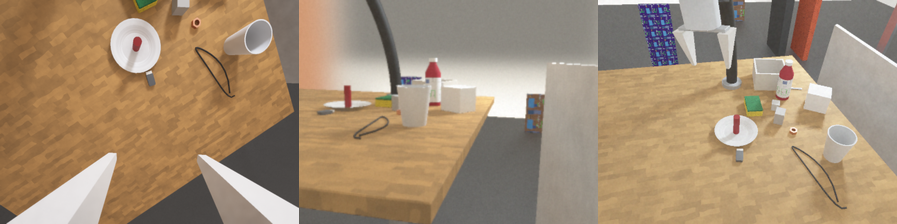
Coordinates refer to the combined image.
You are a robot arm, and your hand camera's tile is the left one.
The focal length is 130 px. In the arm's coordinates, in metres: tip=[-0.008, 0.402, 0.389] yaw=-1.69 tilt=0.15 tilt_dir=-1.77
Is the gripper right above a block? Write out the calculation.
Block: pixel (179, 7)
Spot straight below the gripper: (135, 98)
Error right in the image ≈ 0.119 m
Error up in the image ≈ 0.266 m
Image right, in the arm's axes = (cos(yaw), sin(yaw)) = (cos(-1.69), sin(-1.69)) = (-0.119, -0.993)
Image up, in the arm's axes = (-sin(yaw), cos(yaw)) = (0.993, -0.119)
Move = error right × image right + error up × image up = 0.119 × (-0.119, -0.993) + 0.266 × (0.993, -0.119) = (0.250, -0.150) m
Target = tip + move = (-0.008, 0.402) + (0.250, -0.150) = (0.242, 0.252) m
Distance to move = √(0.250² + (-0.150)²) = 0.292 m
Lined up (within 0.02 m)? 0.292 ≥ 0.02, so no
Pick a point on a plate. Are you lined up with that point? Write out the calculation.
Plate: pixel (125, 45)
Spot straight below the gripper: (135, 98)
Error right in the image ≈ -0.033 m
Error up in the image ≈ 0.167 m
Image right, in the arm's axes = (cos(yaw), sin(yaw)) = (cos(-1.69), sin(-1.69)) = (-0.119, -0.993)
Image up, in the arm's axes = (-sin(yaw), cos(yaw)) = (0.993, -0.119)
Move = error right × image right + error up × image up = -0.033 × (-0.119, -0.993) + 0.167 × (0.993, -0.119) = (0.170, 0.013) m
Target = tip + move = (-0.008, 0.402) + (0.170, 0.013) = (0.162, 0.415) m
Distance to move = √(0.170² + 0.013²) = 0.170 m
Lined up (within 0.02 m)? 0.170 ≥ 0.02, so no
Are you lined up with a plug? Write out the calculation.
Plug: pixel (150, 78)
Spot straight below the gripper: (135, 98)
Error right in the image ≈ 0.049 m
Error up in the image ≈ 0.069 m
Image right, in the arm's axes = (cos(yaw), sin(yaw)) = (cos(-1.69), sin(-1.69)) = (-0.119, -0.993)
Image up, in the arm's axes = (-sin(yaw), cos(yaw)) = (0.993, -0.119)
Move = error right × image right + error up × image up = 0.049 × (-0.119, -0.993) + 0.069 × (0.993, -0.119) = (0.063, -0.057) m
Target = tip + move = (-0.008, 0.402) + (0.063, -0.057) = (0.055, 0.345) m
Distance to move = √(0.063² + (-0.057)²) = 0.085 m
Lined up (within 0.02 m)? 0.085 ≥ 0.02, so no
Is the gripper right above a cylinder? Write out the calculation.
Cylinder: pixel (137, 44)
Spot straight below the gripper: (135, 98)
Error right in the image ≈ -0.002 m
Error up in the image ≈ 0.156 m
Image right, in the arm's axes = (cos(yaw), sin(yaw)) = (cos(-1.69), sin(-1.69)) = (-0.119, -0.993)
Image up, in the arm's axes = (-sin(yaw), cos(yaw)) = (0.993, -0.119)
Move = error right × image right + error up × image up = -0.002 × (-0.119, -0.993) + 0.156 × (0.993, -0.119) = (0.155, -0.017) m
Target = tip + move = (-0.008, 0.402) + (0.155, -0.017) = (0.147, 0.385) m
Distance to move = √(0.155² + (-0.017)²) = 0.156 m
Lined up (within 0.02 m)? 0.156 ≥ 0.02, so no
